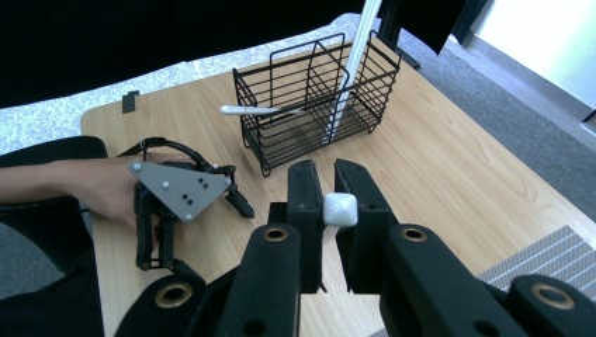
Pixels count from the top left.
I want to know how far the spot at (550, 69) is from the camera. I need it in mm.
1469 millimeters
Please give distance of the spot at (550, 69) from the spot at (464, 115). I need it in mm.
1380 millimeters
Give me the depth of the spot at (522, 118). I need it in mm.
1442 millimeters
What's the depth of the spot at (412, 17) in this frame (mm)?
1400 millimeters
Compare the spot at (496, 193) with the spot at (464, 115): which one is closer to the camera?
the spot at (496, 193)
Let me know the depth of the spot at (221, 87). I need it in mm.
559 millimeters
